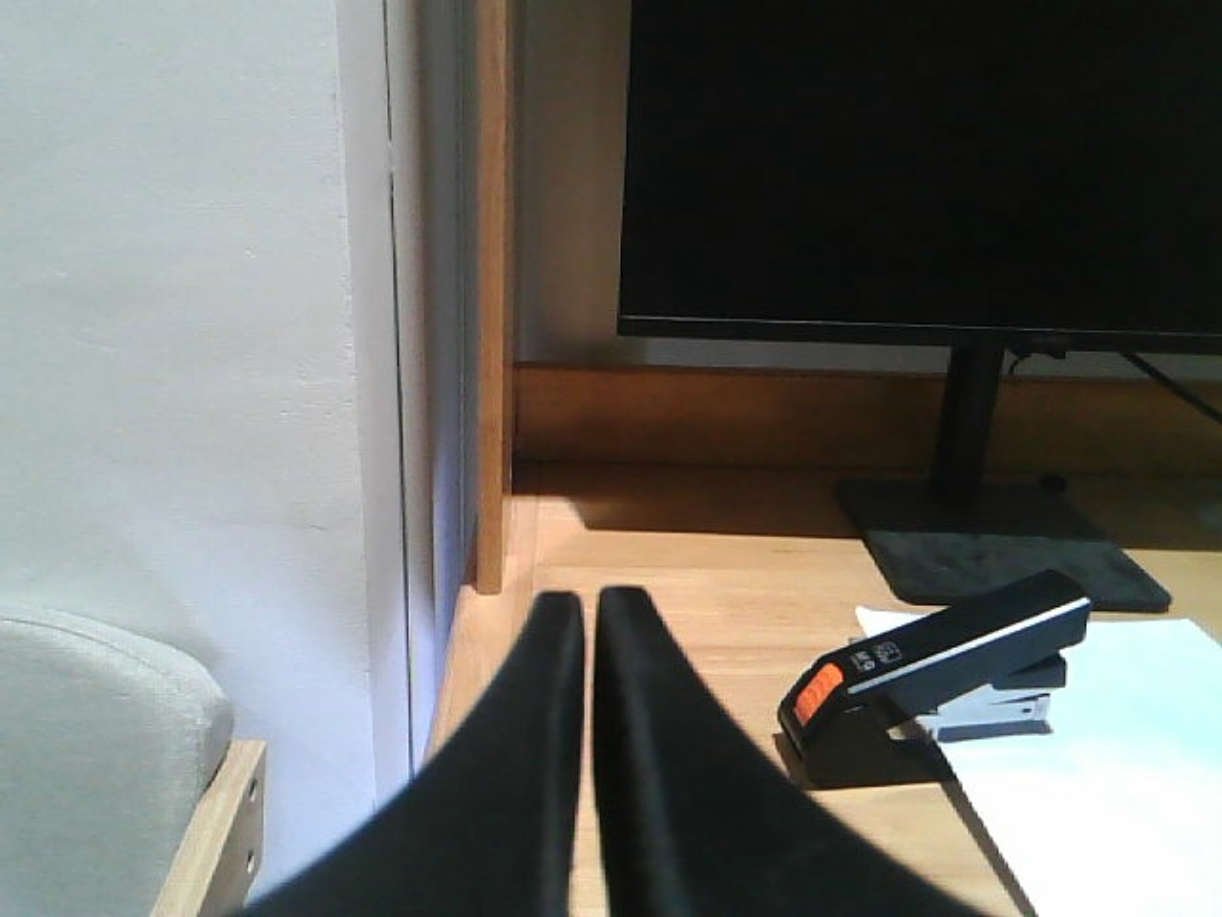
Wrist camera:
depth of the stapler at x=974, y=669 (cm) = 43.4
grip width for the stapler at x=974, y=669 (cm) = 6.0
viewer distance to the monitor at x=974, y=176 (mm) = 554
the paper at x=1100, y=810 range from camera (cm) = 41.5
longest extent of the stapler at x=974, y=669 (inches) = 5.6
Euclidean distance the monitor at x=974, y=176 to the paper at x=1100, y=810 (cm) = 34.2
